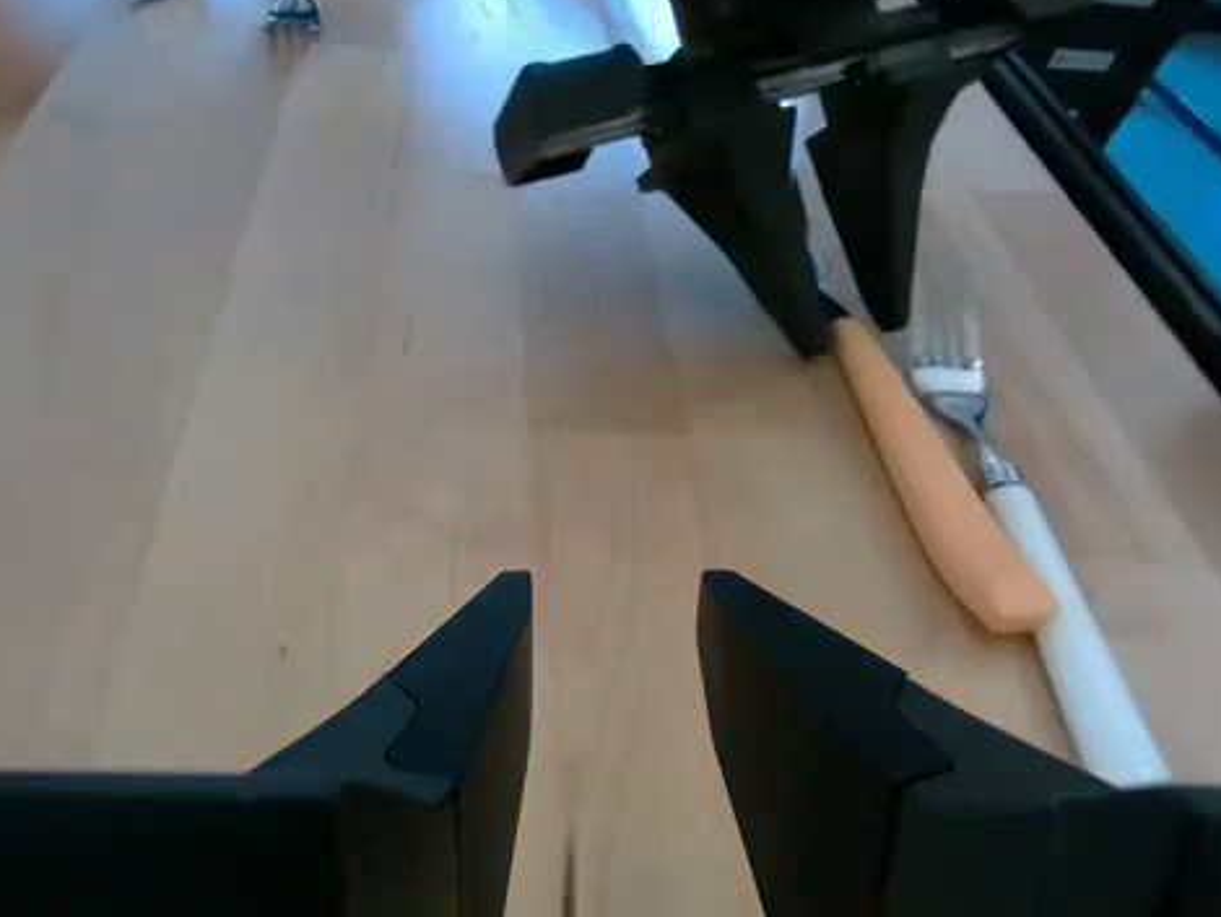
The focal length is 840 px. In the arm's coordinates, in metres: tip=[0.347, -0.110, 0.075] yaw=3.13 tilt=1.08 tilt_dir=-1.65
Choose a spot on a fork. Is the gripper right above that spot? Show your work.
Fork: pixel (1113, 739)
Going straight down, the gripper lands at: (540, 825)
Gap right in the image ≈ 0.131 m
Gap up in the image ≈ 0.021 m
Image right, in the arm's axes = (cos(yaw), sin(yaw)) = (cos(3.13), sin(3.13)) = (-1.000, 0.012)
Image up, in the arm's axes = (-sin(yaw), cos(yaw)) = (-0.012, -1.000)
Move = gap right × image right + gap up × image up = 0.131 × (-1.000, 0.012) + 0.021 × (-0.012, -1.000) = (-0.131, -0.019) m
New position = tip + move = (0.347, -0.110) + (-0.131, -0.019) = (0.216, -0.129) m
Distance to move = √((-0.131)² + (-0.019)²) = 0.132 m
Lined up (within 0.02 m)? 0.132 ≥ 0.02, so no
